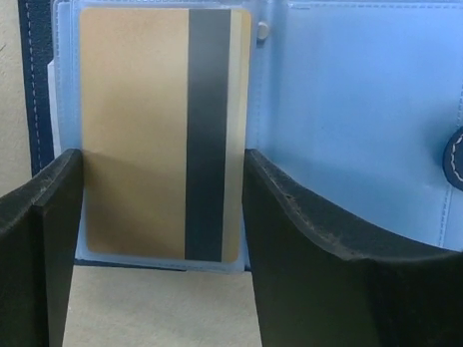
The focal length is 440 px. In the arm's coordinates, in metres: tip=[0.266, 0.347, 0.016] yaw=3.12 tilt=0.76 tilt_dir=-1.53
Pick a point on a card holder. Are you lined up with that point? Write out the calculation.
Card holder: pixel (375, 65)
Going straight down, the gripper lands at: (163, 159)
Error right in the picture ≈ 0.070 m
Error up in the picture ≈ 0.033 m
Picture right, in the arm's axes = (cos(yaw), sin(yaw)) = (cos(3.12), sin(3.12)) = (-1.000, 0.022)
Picture up, in the arm's axes = (-sin(yaw), cos(yaw)) = (-0.022, -1.000)
Move = error right × picture right + error up × picture up = 0.070 × (-1.000, 0.022) + 0.033 × (-0.022, -1.000) = (-0.071, -0.031) m
Goal = tip + move = (0.266, 0.347) + (-0.071, -0.031) = (0.195, 0.316) m
Distance to move = √((-0.071)² + (-0.031)²) = 0.077 m
Lined up (within 0.02 m)? 0.077 ≥ 0.02, so no
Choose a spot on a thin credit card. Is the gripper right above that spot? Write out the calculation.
Thin credit card: pixel (164, 55)
Going straight down, the gripper lands at: (163, 159)
Error right in the picture ≈ 0.001 m
Error up in the picture ≈ 0.036 m
Picture right, in the arm's axes = (cos(yaw), sin(yaw)) = (cos(3.12), sin(3.12)) = (-1.000, 0.022)
Picture up, in the arm's axes = (-sin(yaw), cos(yaw)) = (-0.022, -1.000)
Move = error right × picture right + error up × picture up = 0.001 × (-1.000, 0.022) + 0.036 × (-0.022, -1.000) = (-0.002, -0.036) m
Goal = tip + move = (0.266, 0.347) + (-0.002, -0.036) = (0.264, 0.311) m
Distance to move = √((-0.002)² + (-0.036)²) = 0.036 m
Lined up (within 0.02 m)? 0.036 ≥ 0.02, so no
